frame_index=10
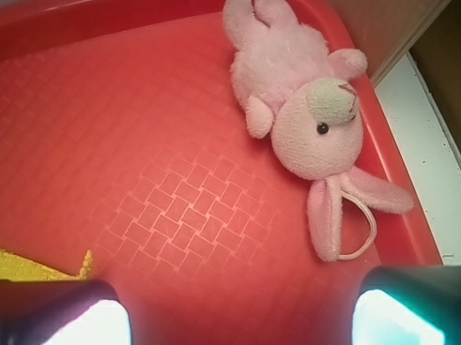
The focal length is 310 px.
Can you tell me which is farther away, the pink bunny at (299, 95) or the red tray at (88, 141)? The red tray.
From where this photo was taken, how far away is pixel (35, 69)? Approx. 146 mm.
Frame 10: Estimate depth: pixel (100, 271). Approx. 121 mm.
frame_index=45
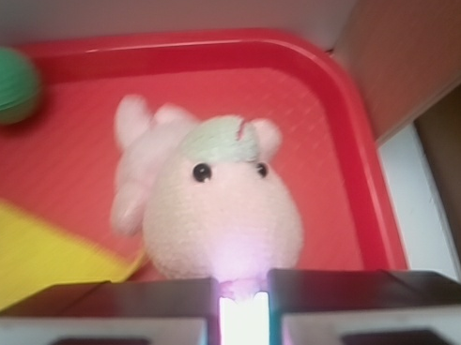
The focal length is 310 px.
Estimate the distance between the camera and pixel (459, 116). Approx. 166 mm.
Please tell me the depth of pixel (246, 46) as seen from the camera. Approx. 187 mm.
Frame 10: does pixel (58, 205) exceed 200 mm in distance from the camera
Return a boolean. False
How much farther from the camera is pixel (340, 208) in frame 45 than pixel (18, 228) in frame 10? 49 mm.
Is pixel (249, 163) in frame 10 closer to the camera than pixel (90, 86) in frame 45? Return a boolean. True
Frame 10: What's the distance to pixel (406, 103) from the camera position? Approx. 156 mm.
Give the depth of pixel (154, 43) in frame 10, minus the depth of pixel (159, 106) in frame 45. -30 mm.
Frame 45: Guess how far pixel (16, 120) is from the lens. Approx. 159 mm.
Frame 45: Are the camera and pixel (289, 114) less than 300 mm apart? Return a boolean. True
